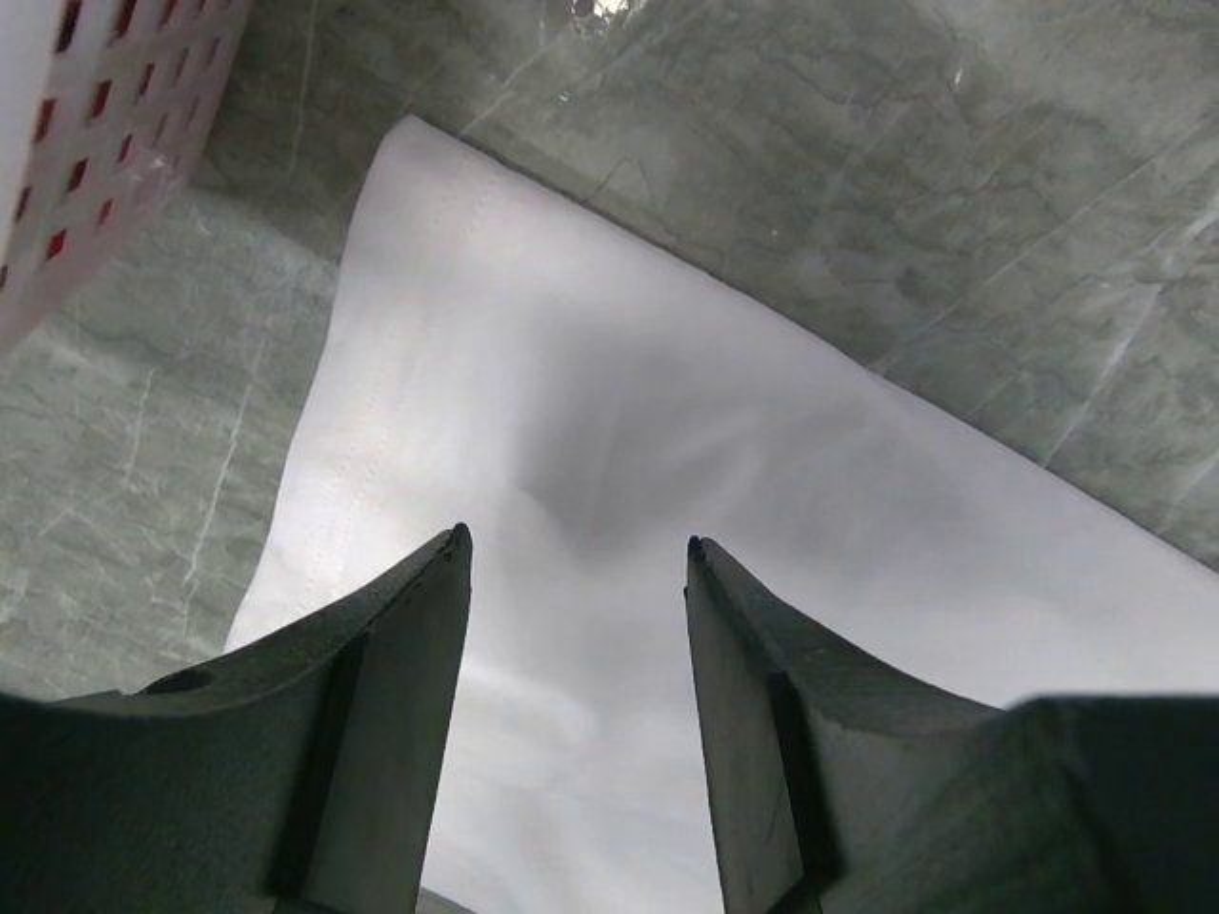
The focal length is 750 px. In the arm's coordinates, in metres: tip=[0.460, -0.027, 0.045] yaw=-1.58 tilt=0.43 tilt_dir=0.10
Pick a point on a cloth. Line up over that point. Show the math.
Cloth: at (539, 381)
Going straight down, the gripper lands at: (590, 476)
Error right in the image ≈ -0.011 m
Error up in the image ≈ 0.023 m
Image right, in the arm's axes = (cos(yaw), sin(yaw)) = (cos(-1.58), sin(-1.58)) = (-0.009, -1.000)
Image up, in the arm's axes = (-sin(yaw), cos(yaw)) = (1.000, -0.009)
Move = error right × image right + error up × image up = -0.011 × (-0.009, -1.000) + 0.023 × (1.000, -0.009) = (0.023, 0.011) m
New position = tip + move = (0.460, -0.027) + (0.023, 0.011) = (0.483, -0.016) m
Length of the move = √(0.023² + 0.011²) = 0.025 m
Lined up already (within 0.02 m)? 0.025 ≥ 0.02, so no
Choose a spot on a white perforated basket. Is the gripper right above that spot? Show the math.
White perforated basket: at (111, 84)
Going straight down, the gripper lands at: (590, 476)
Error right in the image ≈ -0.054 m
Error up in the image ≈ 0.083 m
Image right, in the arm's axes = (cos(yaw), sin(yaw)) = (cos(-1.58), sin(-1.58)) = (-0.009, -1.000)
Image up, in the arm's axes = (-sin(yaw), cos(yaw)) = (1.000, -0.009)
Move = error right × image right + error up × image up = -0.054 × (-0.009, -1.000) + 0.083 × (1.000, -0.009) = (0.083, 0.053) m
New position = tip + move = (0.460, -0.027) + (0.083, 0.053) = (0.543, 0.026) m
Length of the move = √(0.083² + 0.053²) = 0.098 m
Lined up (within 0.02 m)? 0.098 ≥ 0.02, so no
